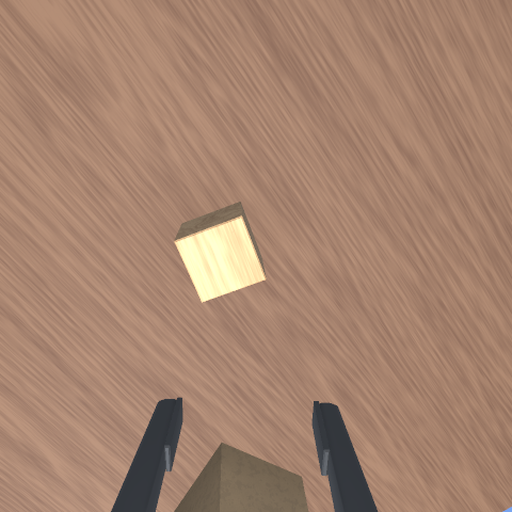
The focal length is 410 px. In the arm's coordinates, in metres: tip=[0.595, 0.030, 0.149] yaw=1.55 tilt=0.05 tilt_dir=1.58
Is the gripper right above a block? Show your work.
Block: at (220, 252)
Where the gripper would land: (240, 280)
Error right in the picture ≈ -0.011 m
Error up in the picture ≈ 0.016 m
Picture right, in the arm's axes = (cos(yaw), sin(yaw)) = (cos(1.55), sin(1.55)) = (0.021, 1.000)
Picture up, in the arm's axes = (-sin(yaw), cos(yaw)) = (-1.000, 0.021)
Move = error right · picture right + error up · picture up = -0.011 · (0.021, 1.000) + 0.016 · (-1.000, 0.021) = (-0.016, -0.011) m
Target = tip + move = (0.595, 0.030) + (-0.016, -0.011) = (0.579, 0.019) m
Distance to move = √((-0.016)² + (-0.011)²) = 0.019 m
Lined up (within 0.02 m)? 0.019 < 0.02, so yes
